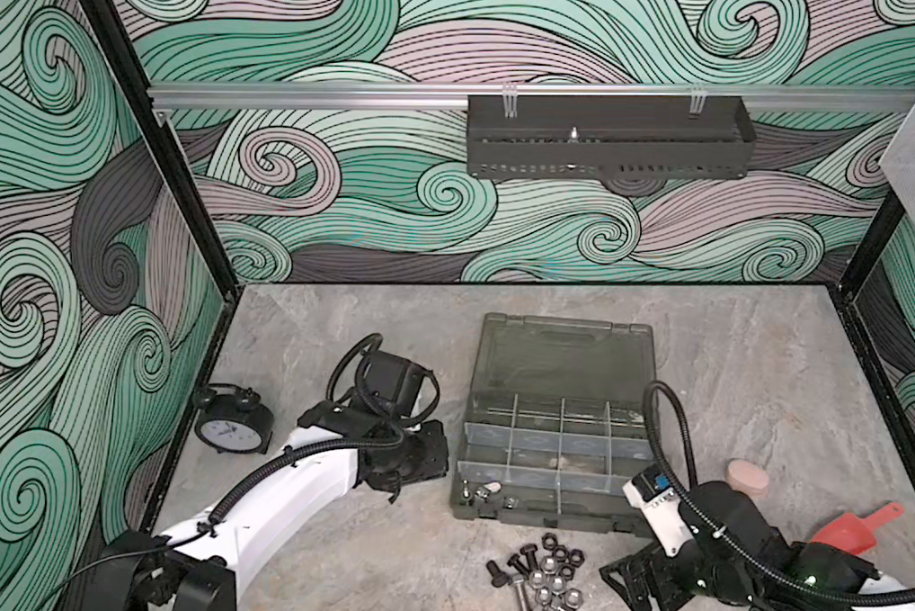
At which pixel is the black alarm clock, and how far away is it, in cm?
(233, 419), 93.8 cm
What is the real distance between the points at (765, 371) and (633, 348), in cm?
22.6
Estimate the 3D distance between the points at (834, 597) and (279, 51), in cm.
95.5
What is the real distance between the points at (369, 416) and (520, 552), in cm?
36.9
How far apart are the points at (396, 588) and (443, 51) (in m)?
0.756
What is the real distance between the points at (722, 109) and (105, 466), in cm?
101.8
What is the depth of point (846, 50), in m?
0.932
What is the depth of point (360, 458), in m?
0.617
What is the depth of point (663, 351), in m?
1.140
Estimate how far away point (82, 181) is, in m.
0.859
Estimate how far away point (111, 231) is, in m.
0.922
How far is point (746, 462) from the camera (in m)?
0.992
